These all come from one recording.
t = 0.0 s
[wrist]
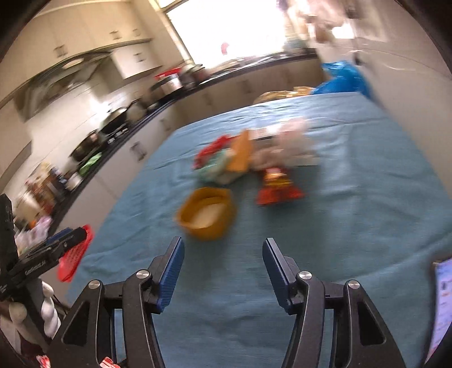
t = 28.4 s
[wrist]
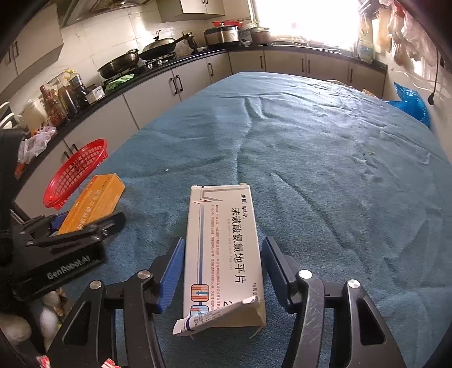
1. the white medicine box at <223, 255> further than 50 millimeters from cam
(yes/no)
Yes
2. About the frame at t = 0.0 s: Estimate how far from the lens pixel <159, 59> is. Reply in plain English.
1593 millimeters or so.
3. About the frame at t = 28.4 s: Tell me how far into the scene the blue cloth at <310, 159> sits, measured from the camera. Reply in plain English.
Its depth is about 172 millimeters.
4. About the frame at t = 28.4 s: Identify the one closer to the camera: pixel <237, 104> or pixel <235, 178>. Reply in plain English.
Pixel <235, 178> is closer.
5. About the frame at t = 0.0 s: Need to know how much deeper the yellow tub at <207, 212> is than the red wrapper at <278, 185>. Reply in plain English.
That's about 45 millimeters.
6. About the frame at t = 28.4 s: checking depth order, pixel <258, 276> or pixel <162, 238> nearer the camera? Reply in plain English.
Pixel <258, 276>, by the look of it.
